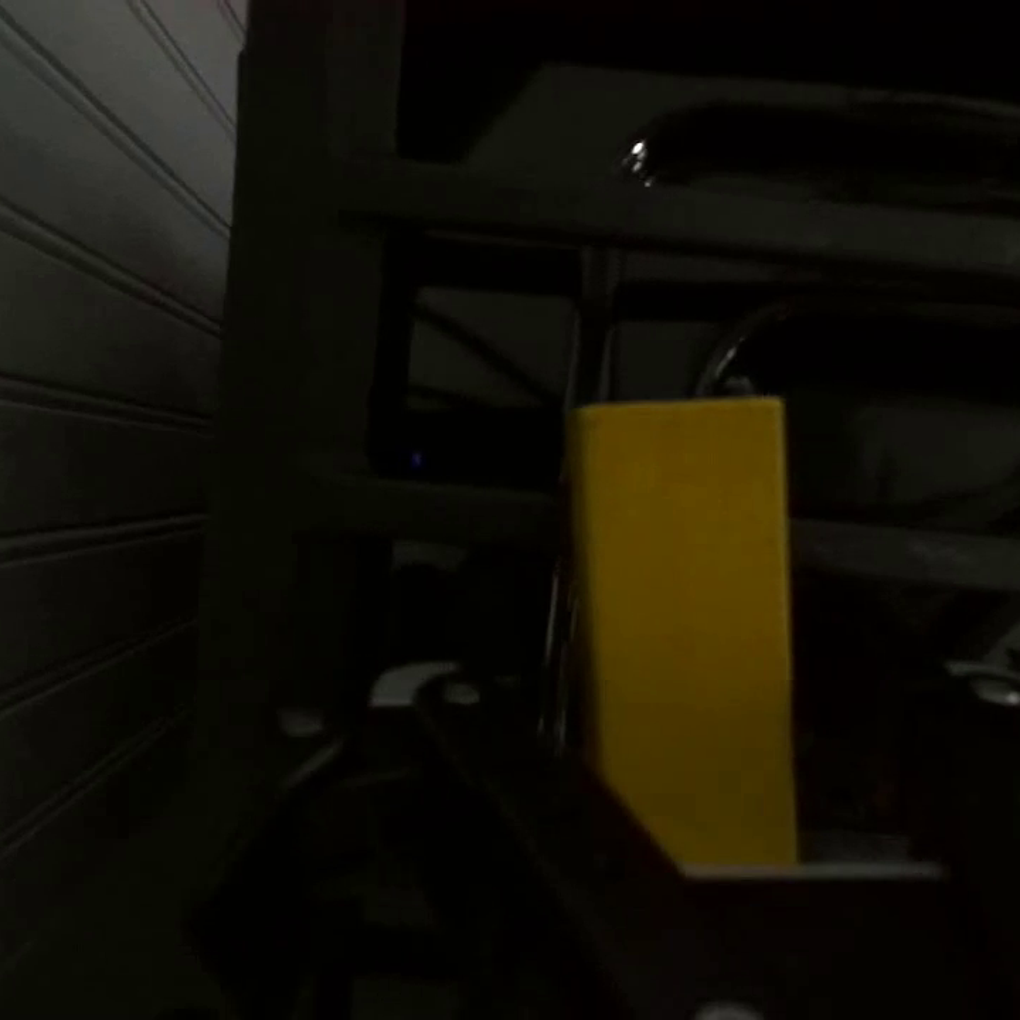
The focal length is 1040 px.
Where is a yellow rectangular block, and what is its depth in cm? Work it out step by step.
Position in the image: (679, 512)
Edge pixels: (582, 639), (789, 631)
Apparent size = √((789 − 582)² + (639 − 631)²) = 207 px
Real size ≈ 2.8 cm
Depth = focal length × real size ÷ apparent size = 1040 × 2.8 ÷ 207 = 14.1 cm
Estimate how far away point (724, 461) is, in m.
0.14
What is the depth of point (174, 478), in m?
0.42
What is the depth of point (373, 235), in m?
0.17
